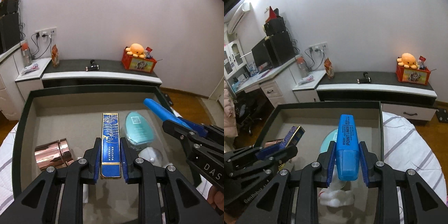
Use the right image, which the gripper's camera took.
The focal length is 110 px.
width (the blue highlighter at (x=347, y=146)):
2.4 cm
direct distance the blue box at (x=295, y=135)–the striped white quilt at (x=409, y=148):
21.1 cm
